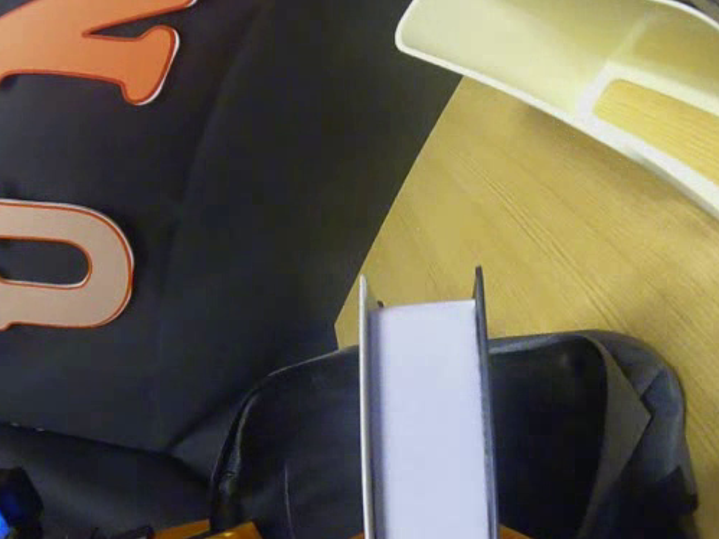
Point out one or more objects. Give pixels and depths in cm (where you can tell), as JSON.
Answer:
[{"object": "white book", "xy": [430, 490], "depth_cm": 10.8}, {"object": "schoolbag", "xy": [587, 418]}]

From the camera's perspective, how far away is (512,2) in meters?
0.293

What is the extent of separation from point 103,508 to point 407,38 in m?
0.960

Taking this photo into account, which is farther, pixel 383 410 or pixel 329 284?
pixel 329 284

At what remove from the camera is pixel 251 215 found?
670mm

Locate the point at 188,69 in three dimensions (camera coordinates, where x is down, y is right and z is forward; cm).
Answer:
(-28.6, -21.5, 49.5)

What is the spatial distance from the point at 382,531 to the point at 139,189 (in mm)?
608

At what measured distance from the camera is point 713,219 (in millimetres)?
227

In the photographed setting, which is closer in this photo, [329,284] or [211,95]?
[211,95]

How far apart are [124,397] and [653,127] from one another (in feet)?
3.197

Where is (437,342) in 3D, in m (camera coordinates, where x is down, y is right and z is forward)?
(0.024, 0.022, 0.130)

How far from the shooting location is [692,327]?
0.227 meters

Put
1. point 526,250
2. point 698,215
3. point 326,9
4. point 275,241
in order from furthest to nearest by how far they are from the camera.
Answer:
point 275,241
point 326,9
point 526,250
point 698,215

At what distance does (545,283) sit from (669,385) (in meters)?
0.166

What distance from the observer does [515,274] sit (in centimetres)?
41.1

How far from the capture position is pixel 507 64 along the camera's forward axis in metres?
0.325

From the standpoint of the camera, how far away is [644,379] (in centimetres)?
23.1

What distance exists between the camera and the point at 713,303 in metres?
0.216
